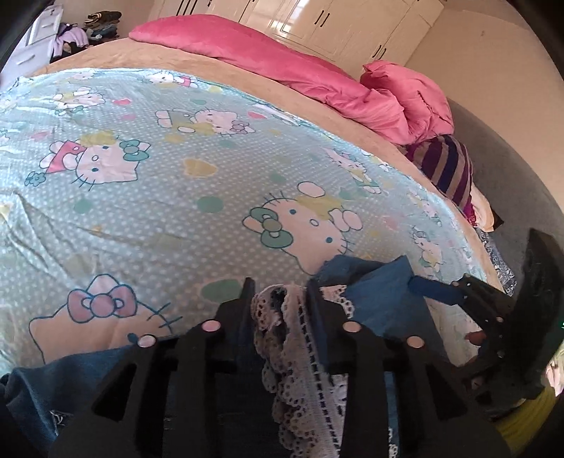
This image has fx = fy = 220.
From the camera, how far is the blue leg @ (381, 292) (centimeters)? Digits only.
15.4
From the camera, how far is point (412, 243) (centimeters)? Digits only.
28.3
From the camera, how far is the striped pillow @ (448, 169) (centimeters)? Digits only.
71.3
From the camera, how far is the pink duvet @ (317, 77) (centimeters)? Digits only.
61.1
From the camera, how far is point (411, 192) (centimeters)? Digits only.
43.7
